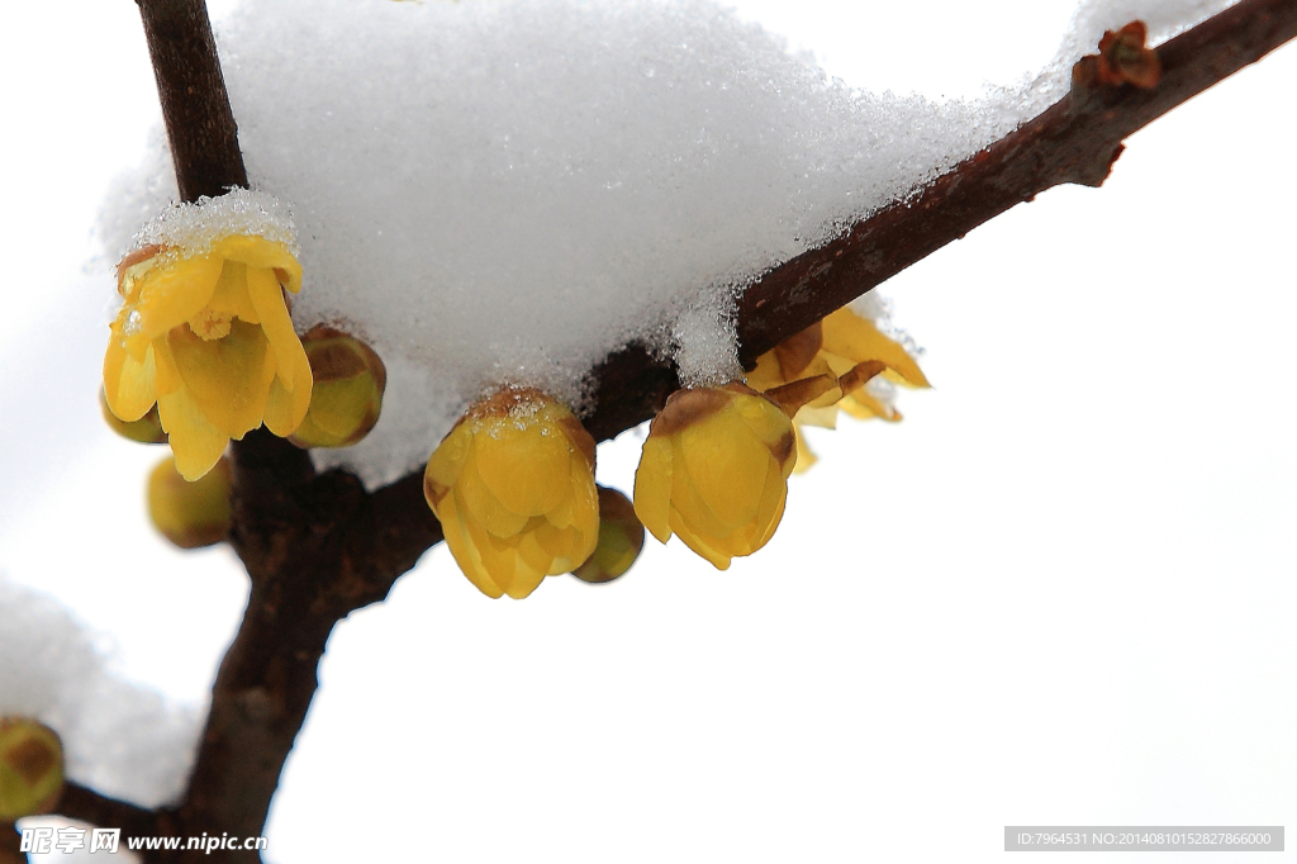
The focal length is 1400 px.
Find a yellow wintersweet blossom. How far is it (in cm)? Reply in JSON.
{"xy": [208, 346], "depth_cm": 12.5}
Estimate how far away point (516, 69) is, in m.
0.144
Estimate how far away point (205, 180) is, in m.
0.129
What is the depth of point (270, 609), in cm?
17.5
